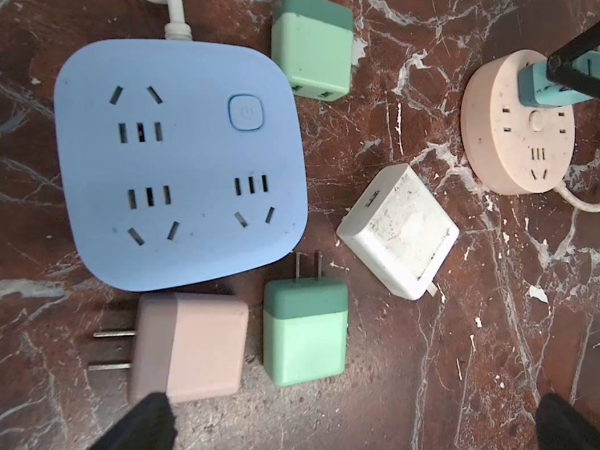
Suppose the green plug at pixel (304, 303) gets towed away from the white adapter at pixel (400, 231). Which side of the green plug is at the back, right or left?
Right.

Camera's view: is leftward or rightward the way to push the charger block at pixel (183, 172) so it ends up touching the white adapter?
Rightward.

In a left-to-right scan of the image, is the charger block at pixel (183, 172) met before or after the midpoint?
Before.

